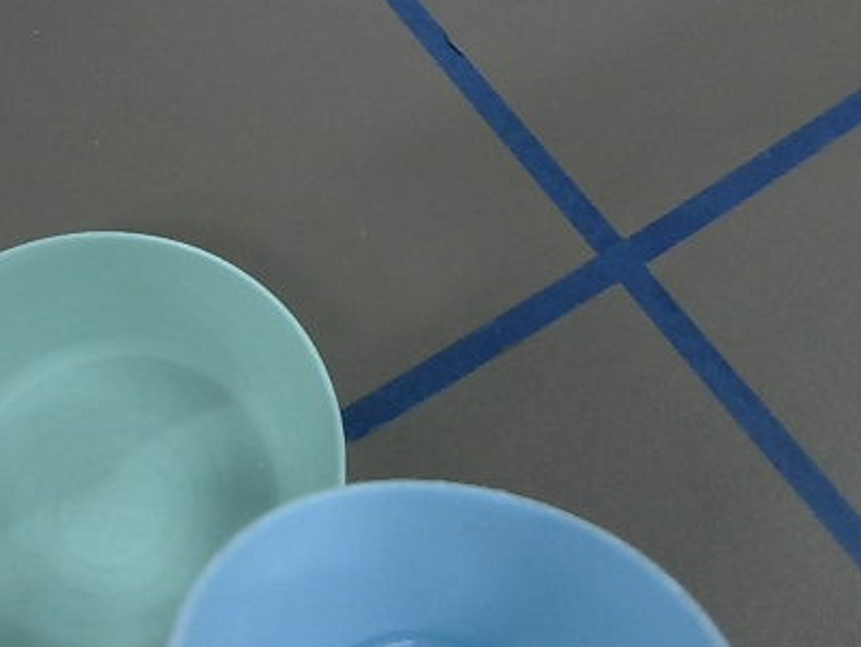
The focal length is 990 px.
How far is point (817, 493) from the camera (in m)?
0.27
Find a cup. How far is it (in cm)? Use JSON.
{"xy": [384, 605], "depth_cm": 17.7}
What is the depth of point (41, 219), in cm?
30.4
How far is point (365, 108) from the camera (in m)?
0.33
